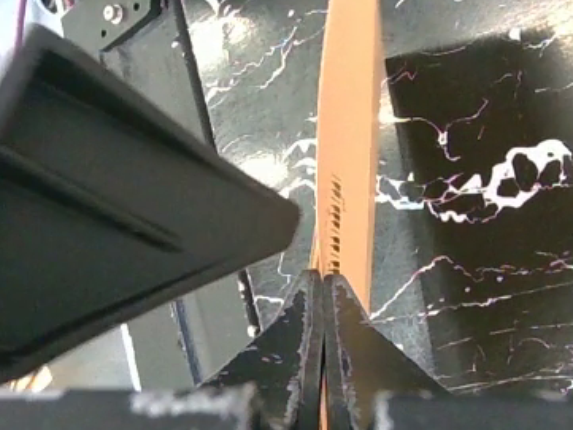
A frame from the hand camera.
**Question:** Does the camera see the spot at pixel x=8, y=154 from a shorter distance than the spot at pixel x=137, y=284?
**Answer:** yes

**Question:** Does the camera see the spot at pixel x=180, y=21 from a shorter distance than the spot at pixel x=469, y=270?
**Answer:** no

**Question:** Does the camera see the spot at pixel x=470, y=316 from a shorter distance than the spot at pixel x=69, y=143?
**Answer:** no

